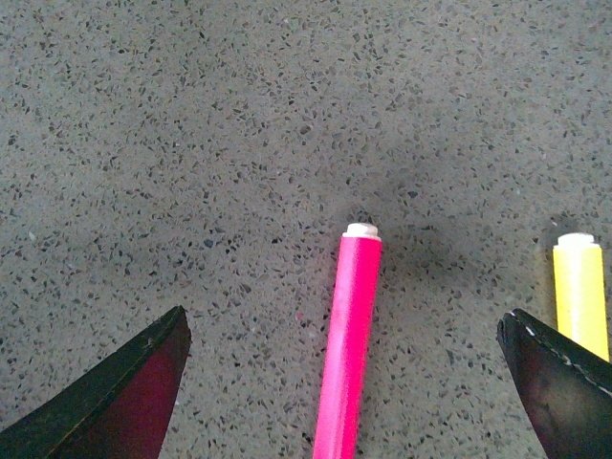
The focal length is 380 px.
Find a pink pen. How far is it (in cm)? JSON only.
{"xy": [360, 244], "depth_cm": 14.1}
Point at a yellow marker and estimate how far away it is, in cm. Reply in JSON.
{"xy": [577, 255], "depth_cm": 13.9}
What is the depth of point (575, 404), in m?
0.074
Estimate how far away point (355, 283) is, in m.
0.141
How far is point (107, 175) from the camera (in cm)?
15.9
